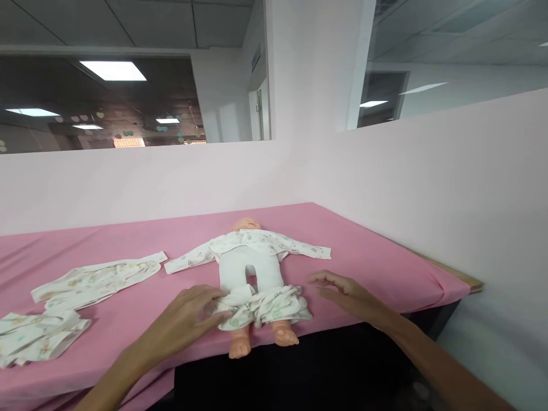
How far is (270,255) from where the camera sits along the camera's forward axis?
47.6 cm

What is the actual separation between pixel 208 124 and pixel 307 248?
2.071m

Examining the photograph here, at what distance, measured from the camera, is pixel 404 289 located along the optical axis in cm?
47.2

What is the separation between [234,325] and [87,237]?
40.64 inches

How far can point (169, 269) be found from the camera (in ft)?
1.615

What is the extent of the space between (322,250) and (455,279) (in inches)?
11.96

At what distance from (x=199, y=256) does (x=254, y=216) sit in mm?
485

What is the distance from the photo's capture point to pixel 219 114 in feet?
6.117

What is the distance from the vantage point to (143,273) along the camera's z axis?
0.483m

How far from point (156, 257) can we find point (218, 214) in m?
0.482

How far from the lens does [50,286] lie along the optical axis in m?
0.403

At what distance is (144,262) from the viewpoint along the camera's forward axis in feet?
1.699

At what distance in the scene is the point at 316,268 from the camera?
53.7 cm

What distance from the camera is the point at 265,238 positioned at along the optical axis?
0.559m

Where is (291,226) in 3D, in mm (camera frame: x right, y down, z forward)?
(74, 127, 853)

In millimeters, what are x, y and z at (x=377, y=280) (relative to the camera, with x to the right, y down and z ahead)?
(244, 242, 487)

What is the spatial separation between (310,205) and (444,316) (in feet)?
2.330

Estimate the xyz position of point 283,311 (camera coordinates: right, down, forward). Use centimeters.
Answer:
(1.5, 24.2, 31.9)
